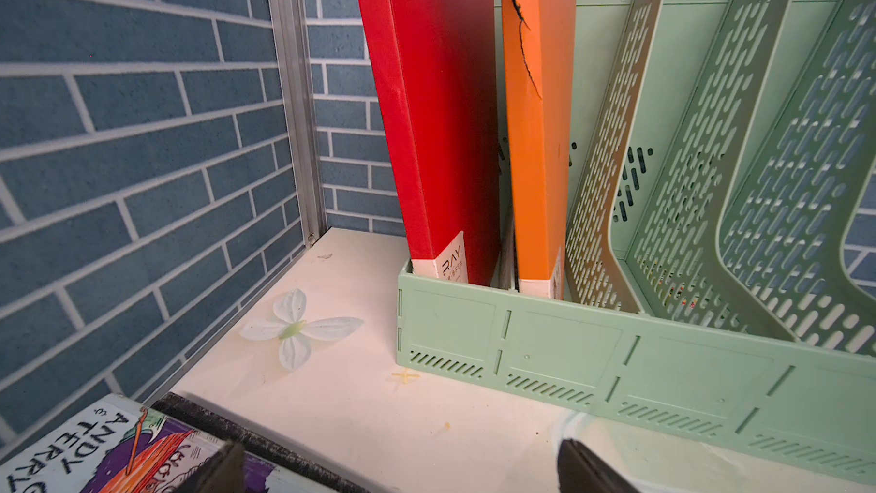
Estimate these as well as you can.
**if the hand moves 0.021 m straight ahead, does it still fall short of the book
Reply YES or NO.**
YES

**what sideways move puts the gripper in line with the green file rack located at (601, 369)?**
0.140 m right

**What planar move lines the claw up with the book, no forward motion?**
0.170 m left / 0.079 m down

**How far ahead of the fingertips is the green file rack, measured along the gripper's pointing direction?**
0.109 m

